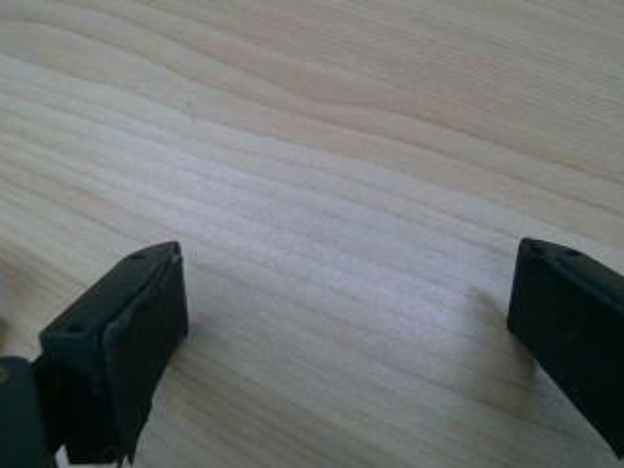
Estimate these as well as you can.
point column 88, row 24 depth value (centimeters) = 15.8
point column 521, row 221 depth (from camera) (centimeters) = 12.5
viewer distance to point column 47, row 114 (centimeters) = 13.8
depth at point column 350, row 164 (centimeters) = 13.2
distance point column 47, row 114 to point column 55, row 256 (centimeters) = 5.3
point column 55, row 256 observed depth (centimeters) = 11.6
